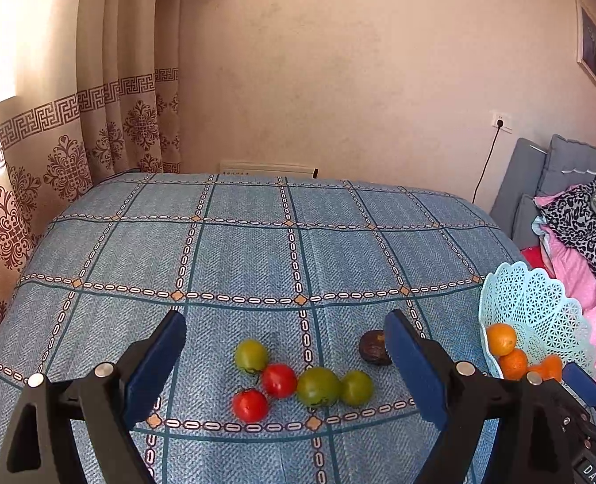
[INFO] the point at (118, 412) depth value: 2 inches
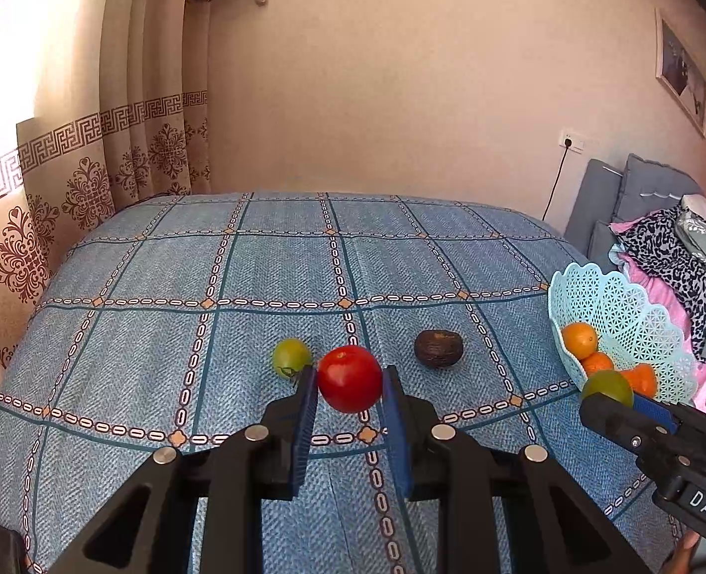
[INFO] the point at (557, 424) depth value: 8 inches
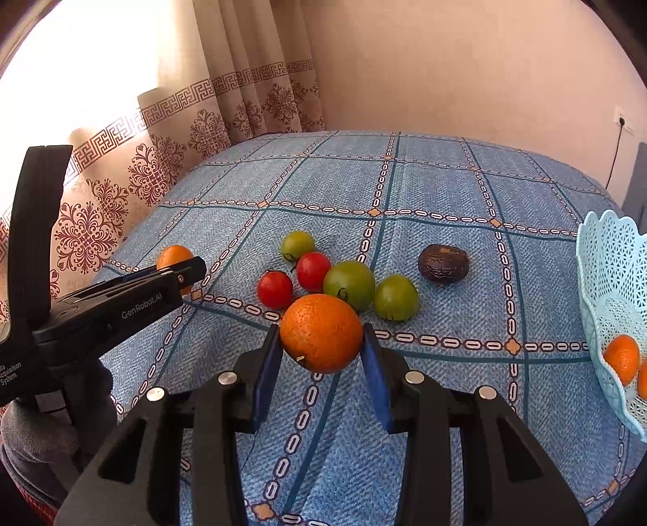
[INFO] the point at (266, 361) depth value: 3 inches
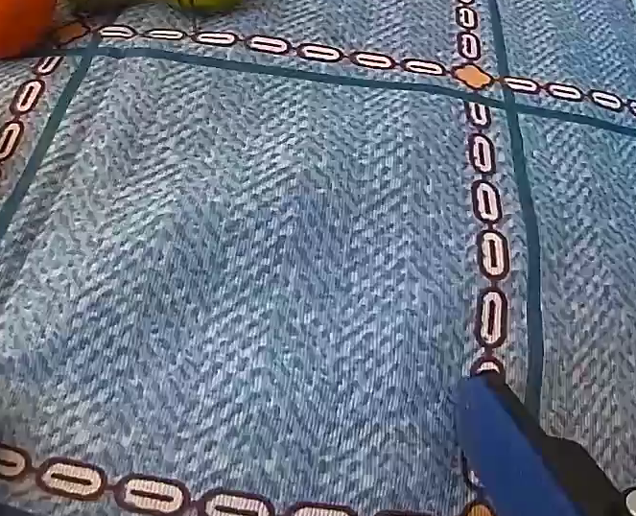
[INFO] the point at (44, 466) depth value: 4 inches
